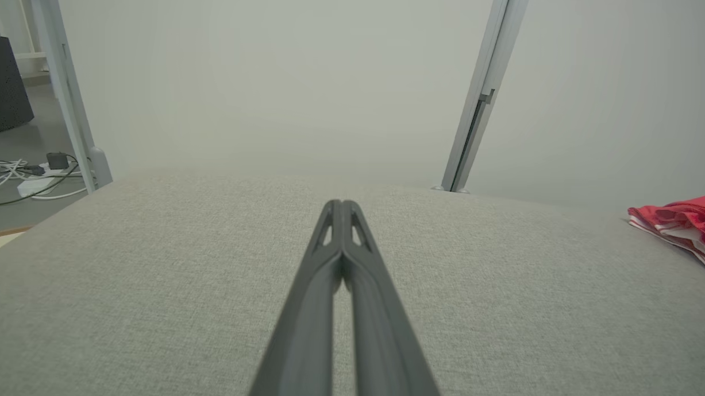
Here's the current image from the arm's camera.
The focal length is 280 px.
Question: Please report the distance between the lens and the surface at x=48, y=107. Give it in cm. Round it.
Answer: Roughly 170 centimeters

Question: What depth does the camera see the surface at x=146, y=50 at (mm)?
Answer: Roughly 657 millimeters

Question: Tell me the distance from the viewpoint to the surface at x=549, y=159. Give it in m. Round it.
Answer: Roughly 0.73 meters

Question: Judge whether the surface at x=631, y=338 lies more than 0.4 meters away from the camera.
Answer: No

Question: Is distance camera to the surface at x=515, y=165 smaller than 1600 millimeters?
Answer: Yes

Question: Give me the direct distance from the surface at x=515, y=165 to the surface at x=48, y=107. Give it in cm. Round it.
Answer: Roughly 265 centimeters

